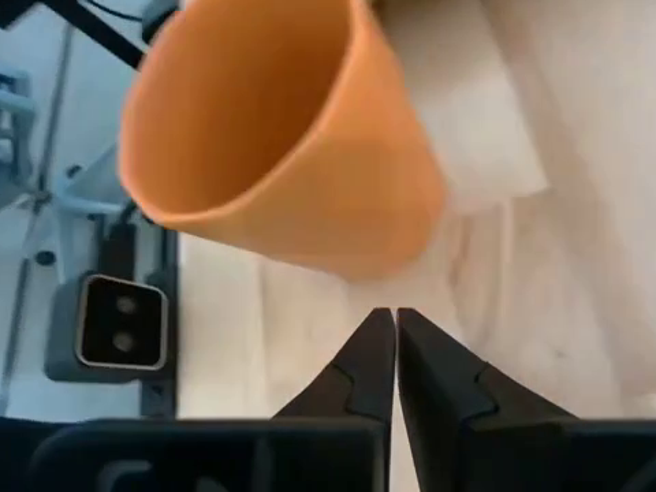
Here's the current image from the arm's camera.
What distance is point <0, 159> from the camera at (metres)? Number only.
1.3

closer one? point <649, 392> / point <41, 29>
point <649, 392>

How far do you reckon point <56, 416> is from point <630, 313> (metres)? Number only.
1.8

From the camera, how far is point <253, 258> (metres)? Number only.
0.2

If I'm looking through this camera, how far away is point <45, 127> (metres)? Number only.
2.2

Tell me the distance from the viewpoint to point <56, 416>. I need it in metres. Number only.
1.5

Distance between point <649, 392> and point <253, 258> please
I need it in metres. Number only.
0.2

